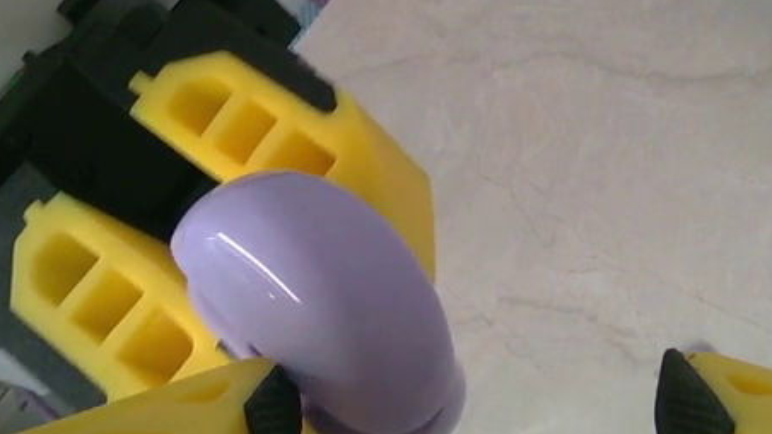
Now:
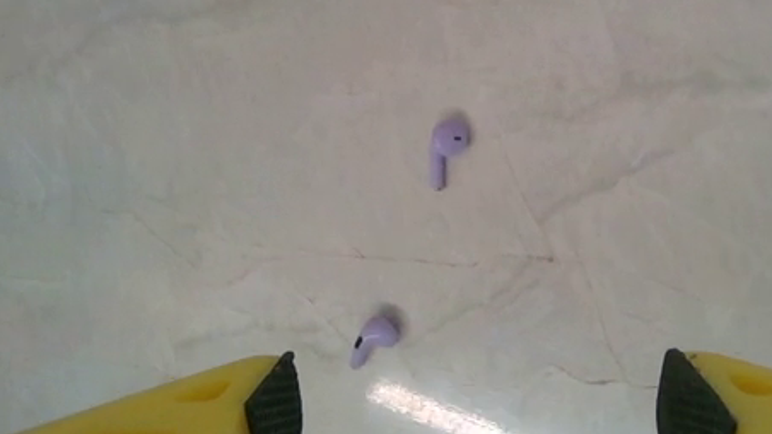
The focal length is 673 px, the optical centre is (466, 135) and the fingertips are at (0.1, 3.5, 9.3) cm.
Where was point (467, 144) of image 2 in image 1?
out of view
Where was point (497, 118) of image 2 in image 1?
out of view
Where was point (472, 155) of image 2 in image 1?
out of view
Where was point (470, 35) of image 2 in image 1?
out of view
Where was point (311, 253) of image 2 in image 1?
[655, 279]
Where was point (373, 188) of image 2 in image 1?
[733, 253]
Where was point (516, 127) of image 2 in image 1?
out of view
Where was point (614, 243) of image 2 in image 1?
out of view
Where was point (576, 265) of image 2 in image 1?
out of view
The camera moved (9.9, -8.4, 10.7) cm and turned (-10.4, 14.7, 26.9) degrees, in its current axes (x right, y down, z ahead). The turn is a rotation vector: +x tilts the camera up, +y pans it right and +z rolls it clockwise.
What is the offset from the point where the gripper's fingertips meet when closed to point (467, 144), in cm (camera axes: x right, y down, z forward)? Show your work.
Same point in image 1: out of view, so can't triangulate
Depth: about 30.5 cm
Right of the camera = (x - centre x) * depth / focal length = (467 - 466) * 30.5 / 673 = 0.0 cm
Down from the camera = (y - centre y) * depth / focal length = (144 - 135) * 30.5 / 673 = 0.4 cm
From the fingertips = (right, down, depth) - fingertips = (0.0, 0.4, 30.5) - (0.1, 3.5, 9.3) = (-0.1, -3.1, 21.2) cm
If I closed now, would that point be between the fingertips? no
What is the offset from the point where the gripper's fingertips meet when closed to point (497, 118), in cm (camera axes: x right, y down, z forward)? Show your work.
Same point in image 1: out of view, so can't triangulate
Depth: about 30.1 cm
Right of the camera = (x - centre x) * depth / focal length = (497 - 466) * 30.1 / 673 = 1.4 cm
Down from the camera = (y - centre y) * depth / focal length = (118 - 135) * 30.1 / 673 = -0.8 cm
From the fingertips = (right, down, depth) - fingertips = (1.4, -0.8, 30.1) - (0.1, 3.5, 9.3) = (1.3, -4.3, 20.8) cm
If I closed now, would that point be between the fingertips? no
